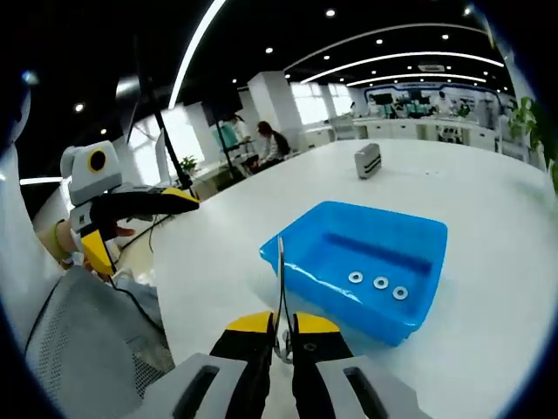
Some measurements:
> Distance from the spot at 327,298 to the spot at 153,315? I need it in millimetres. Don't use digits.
Two hundred forty-three millimetres
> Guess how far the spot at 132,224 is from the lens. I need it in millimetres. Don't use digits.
Three thousand one hundred seventy-six millimetres
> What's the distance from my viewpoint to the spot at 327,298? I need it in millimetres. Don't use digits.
One hundred forty-three millimetres
